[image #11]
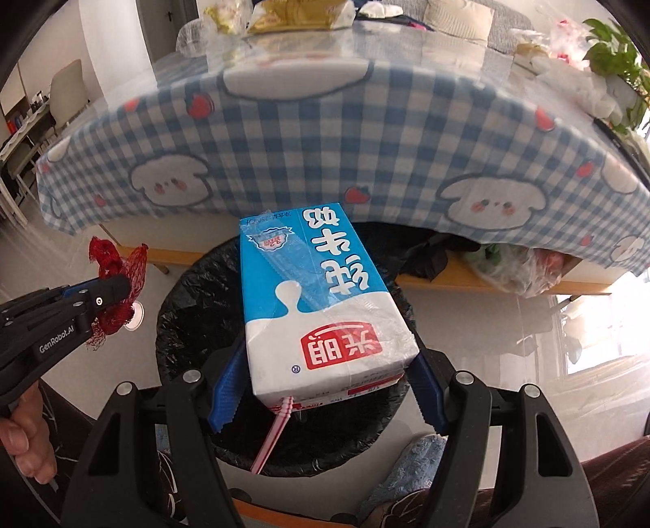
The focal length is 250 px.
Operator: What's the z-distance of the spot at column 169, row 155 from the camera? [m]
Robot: about 0.184 metres
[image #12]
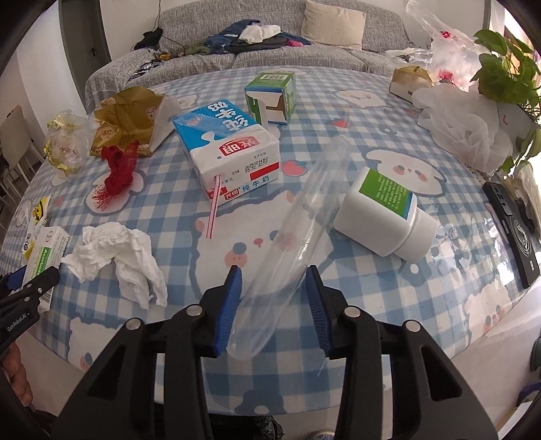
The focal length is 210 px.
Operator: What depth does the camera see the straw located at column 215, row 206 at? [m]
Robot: about 0.142 metres
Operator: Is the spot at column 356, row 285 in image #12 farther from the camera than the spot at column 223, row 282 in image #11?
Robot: no
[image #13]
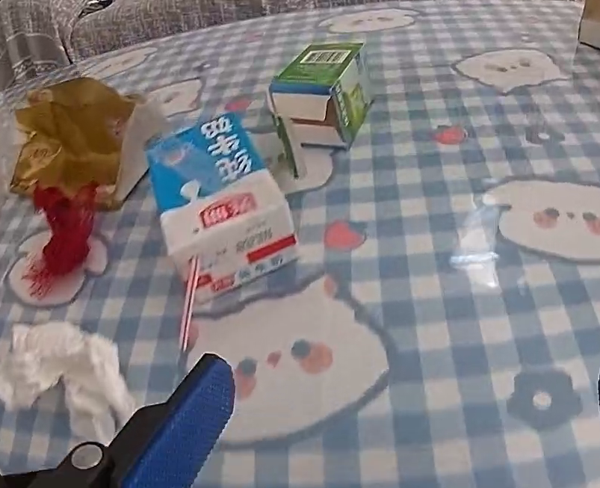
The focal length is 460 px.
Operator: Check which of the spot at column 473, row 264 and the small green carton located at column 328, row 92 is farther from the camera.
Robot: the small green carton located at column 328, row 92
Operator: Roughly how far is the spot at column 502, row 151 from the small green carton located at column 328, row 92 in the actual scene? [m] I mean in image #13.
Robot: about 0.124 metres
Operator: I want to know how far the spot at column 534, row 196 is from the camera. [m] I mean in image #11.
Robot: about 0.178 metres
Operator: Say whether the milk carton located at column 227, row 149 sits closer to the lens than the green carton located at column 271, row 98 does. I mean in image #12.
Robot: yes
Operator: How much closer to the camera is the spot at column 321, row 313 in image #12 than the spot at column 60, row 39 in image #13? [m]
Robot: 0.979 metres
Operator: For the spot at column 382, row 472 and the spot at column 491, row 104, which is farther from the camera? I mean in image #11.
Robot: the spot at column 382, row 472
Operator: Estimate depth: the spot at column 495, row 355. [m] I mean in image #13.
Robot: about 0.189 metres
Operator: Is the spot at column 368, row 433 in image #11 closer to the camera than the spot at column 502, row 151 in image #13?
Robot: yes
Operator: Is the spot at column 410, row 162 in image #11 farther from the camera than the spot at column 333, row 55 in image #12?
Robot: no
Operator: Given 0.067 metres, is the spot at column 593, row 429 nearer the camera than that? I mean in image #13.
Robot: no
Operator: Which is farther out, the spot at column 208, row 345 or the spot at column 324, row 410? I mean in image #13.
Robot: the spot at column 208, row 345
